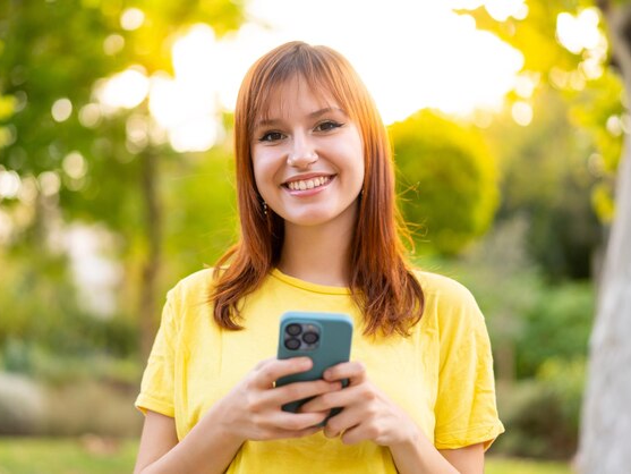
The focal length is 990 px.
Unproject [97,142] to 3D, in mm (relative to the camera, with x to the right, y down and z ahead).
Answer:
(-2309, -1004, 10475)

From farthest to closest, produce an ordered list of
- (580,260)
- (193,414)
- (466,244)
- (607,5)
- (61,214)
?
1. (580,260)
2. (466,244)
3. (61,214)
4. (607,5)
5. (193,414)

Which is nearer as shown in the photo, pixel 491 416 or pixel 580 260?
pixel 491 416

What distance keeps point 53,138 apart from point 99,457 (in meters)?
3.79

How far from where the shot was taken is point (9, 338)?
15.5 metres

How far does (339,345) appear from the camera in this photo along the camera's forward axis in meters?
1.65

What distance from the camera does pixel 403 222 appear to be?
2.31 m

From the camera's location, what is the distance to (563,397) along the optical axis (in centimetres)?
1325

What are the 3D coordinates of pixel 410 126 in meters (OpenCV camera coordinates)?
(1.24, -1.43, 12.86)

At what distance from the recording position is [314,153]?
1.94 meters

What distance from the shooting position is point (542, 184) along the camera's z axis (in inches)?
759

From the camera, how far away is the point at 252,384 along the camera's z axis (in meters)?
1.71

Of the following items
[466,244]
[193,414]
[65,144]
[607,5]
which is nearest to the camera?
[193,414]

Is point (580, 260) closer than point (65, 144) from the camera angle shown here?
No

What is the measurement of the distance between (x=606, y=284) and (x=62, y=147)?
5428mm

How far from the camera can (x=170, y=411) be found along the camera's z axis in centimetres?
202

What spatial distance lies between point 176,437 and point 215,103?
8.39 meters

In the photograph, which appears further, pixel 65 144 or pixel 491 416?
pixel 65 144

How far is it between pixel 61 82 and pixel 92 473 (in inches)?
158

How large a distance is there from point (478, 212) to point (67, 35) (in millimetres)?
6298

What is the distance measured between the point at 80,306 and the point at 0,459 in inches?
270

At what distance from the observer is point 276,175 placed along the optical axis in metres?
1.98

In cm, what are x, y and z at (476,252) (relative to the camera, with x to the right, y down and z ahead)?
(279, 26, 1716)
